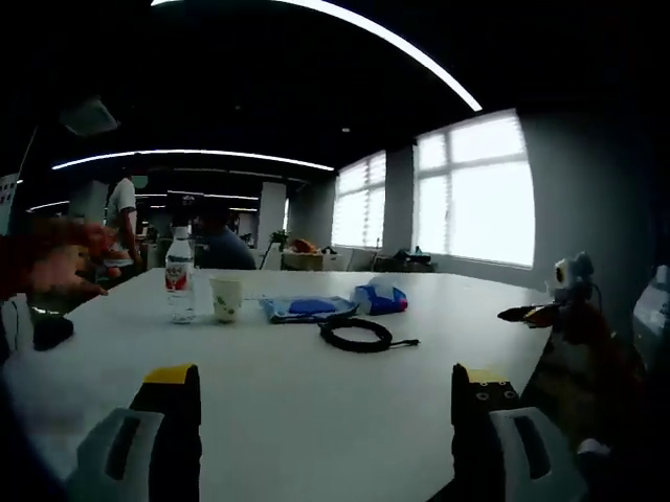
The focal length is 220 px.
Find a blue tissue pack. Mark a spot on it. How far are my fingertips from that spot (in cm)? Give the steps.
Where the fingertips would meet: pixel (327, 351), depth ≈ 12.4 cm
Blue tissue pack: pixel (298, 309), depth ≈ 48.0 cm
Forward = object depth − fingertip depth = 48.0 − 12.4 = 35.6 cm
Right of the fingertips ≈ -7.0 cm
Down from the fingertips ≈ 4.4 cm
Straight-line distance = √(forward² + right² + down²) = √(35.6² + (-7.0)² + 4.4²) = 36.5 cm
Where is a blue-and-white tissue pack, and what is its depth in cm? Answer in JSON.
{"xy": [378, 298], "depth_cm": 54.3}
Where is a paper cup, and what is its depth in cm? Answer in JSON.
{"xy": [226, 292], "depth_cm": 36.7}
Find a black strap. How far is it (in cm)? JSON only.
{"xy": [363, 347], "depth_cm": 32.7}
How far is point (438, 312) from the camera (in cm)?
56.5
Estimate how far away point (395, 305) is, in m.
0.548
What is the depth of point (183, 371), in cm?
8.1
